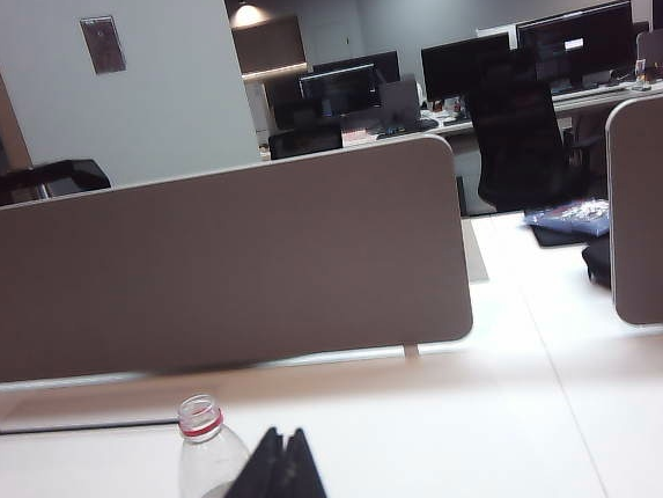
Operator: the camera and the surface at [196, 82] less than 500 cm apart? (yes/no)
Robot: yes
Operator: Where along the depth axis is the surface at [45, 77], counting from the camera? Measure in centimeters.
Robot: 214.2 cm, roughly.
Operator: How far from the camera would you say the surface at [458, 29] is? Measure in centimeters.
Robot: Looks like 523.6 cm.
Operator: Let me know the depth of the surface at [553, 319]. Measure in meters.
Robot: Maybe 0.864 m.
